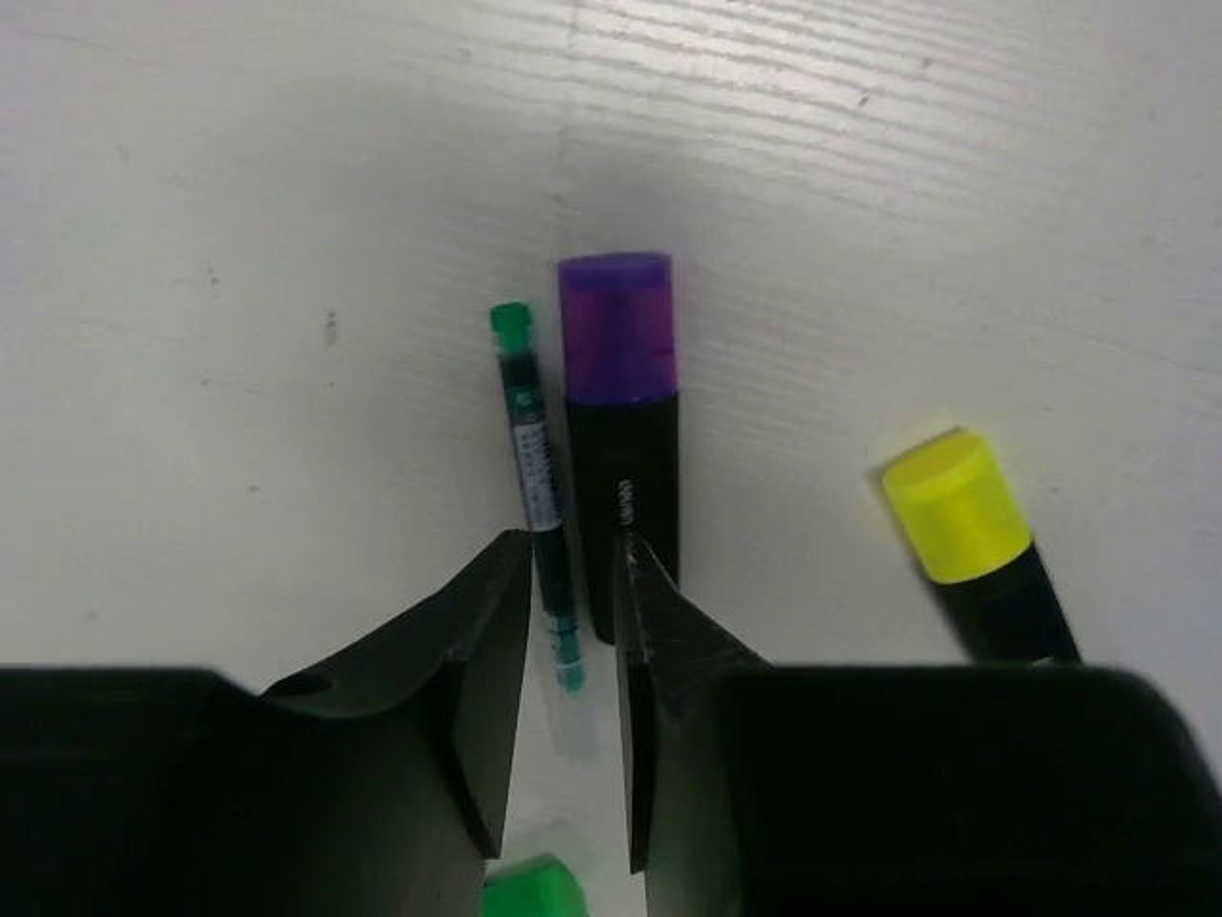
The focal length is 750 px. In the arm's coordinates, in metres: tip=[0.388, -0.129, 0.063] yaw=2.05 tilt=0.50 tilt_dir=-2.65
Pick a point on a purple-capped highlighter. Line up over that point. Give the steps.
Purple-capped highlighter: at (621, 383)
Spot straight below the gripper: (578, 471)
Offset right in the picture ≈ 0.011 m
Offset up in the picture ≈ 0.025 m
Picture right, in the arm's axes = (cos(yaw), sin(yaw)) = (cos(2.05), sin(2.05)) = (-0.461, 0.887)
Picture up, in the arm's axes = (-sin(yaw), cos(yaw)) = (-0.887, -0.461)
Move = offset right × picture right + offset up × picture up = 0.011 × (-0.461, 0.887) + 0.025 × (-0.887, -0.461) = (-0.027, -0.002) m
Goal = tip + move = (0.388, -0.129) + (-0.027, -0.002) = (0.361, -0.131) m
Distance to move = √((-0.027)² + (-0.002)²) = 0.027 m
Lined up before moving (within 0.02 m)? 0.027 ≥ 0.02, so no
